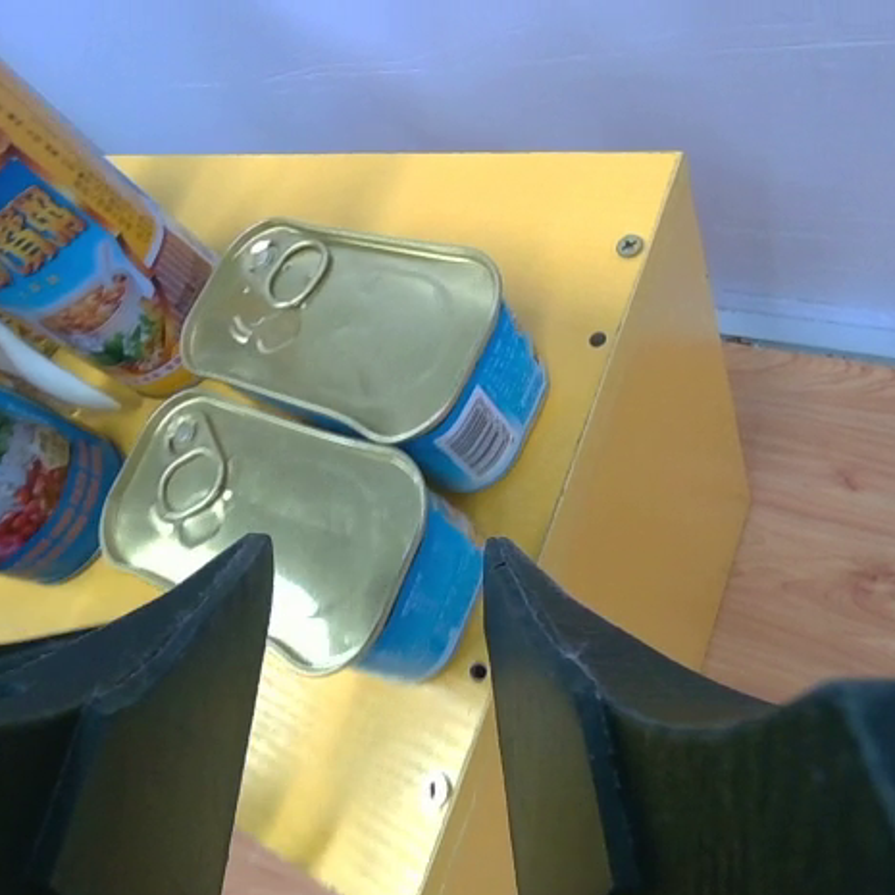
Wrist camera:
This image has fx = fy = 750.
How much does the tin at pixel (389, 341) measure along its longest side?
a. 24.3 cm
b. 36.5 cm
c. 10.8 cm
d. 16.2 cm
c
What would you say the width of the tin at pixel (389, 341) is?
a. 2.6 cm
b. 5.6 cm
b
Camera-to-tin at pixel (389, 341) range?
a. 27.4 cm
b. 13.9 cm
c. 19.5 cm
c
